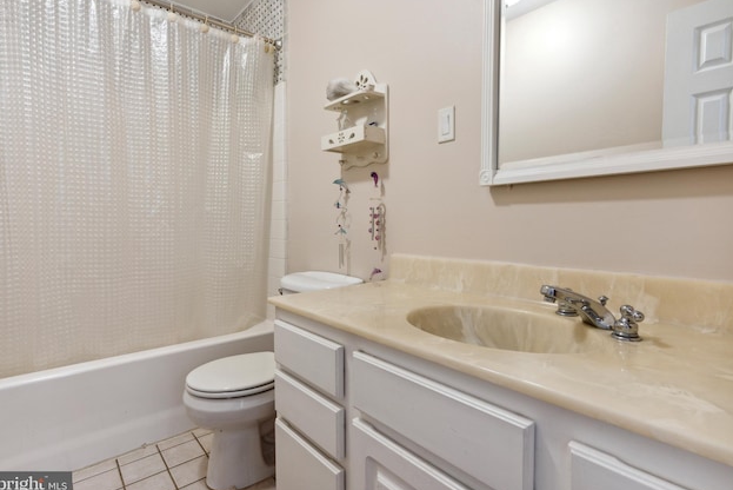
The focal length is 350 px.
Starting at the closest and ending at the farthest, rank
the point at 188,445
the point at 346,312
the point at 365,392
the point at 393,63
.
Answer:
the point at 365,392
the point at 346,312
the point at 393,63
the point at 188,445

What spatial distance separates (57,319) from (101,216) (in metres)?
0.47

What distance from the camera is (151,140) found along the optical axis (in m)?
1.68

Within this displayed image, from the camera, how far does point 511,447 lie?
493 millimetres

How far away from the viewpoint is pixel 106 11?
61.1 inches

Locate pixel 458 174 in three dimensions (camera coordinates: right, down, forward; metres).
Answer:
(0.29, -0.22, 1.12)

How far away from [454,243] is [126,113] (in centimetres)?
159

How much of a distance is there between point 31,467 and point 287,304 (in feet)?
4.20

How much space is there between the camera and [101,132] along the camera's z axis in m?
1.56

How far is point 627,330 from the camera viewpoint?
652 millimetres

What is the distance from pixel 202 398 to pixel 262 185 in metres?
1.18

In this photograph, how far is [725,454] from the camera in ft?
1.10

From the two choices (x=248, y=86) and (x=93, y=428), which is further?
(x=248, y=86)

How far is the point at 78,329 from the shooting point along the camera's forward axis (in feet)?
5.03

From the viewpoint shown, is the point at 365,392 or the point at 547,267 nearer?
the point at 365,392

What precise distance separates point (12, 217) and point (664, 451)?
6.72ft

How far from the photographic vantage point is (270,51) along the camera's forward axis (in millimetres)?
1992

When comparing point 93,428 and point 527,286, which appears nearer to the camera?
point 527,286

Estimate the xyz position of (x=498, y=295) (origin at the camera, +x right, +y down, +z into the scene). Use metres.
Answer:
(0.38, 0.15, 1.01)

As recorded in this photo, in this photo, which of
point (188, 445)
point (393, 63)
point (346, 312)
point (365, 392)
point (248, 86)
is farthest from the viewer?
point (248, 86)

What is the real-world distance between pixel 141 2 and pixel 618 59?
198 cm

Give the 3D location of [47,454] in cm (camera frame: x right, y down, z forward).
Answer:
(-123, 80, 135)

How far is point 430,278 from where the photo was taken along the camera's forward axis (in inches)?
46.9
